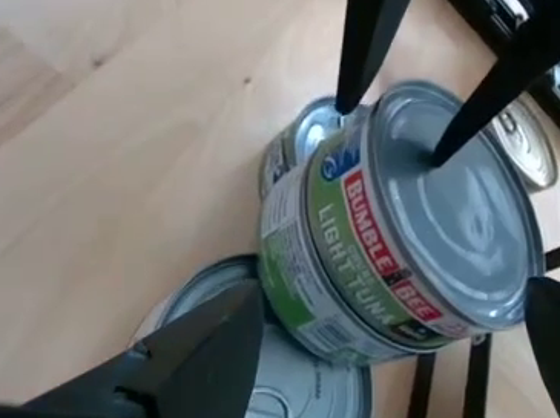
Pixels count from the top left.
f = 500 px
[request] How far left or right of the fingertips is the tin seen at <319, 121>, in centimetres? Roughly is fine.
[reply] left 2
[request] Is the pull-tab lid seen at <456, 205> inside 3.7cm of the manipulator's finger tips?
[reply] no
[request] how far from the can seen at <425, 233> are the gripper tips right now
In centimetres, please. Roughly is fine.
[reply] 4
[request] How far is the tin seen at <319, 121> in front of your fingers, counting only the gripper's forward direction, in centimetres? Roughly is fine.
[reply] 14
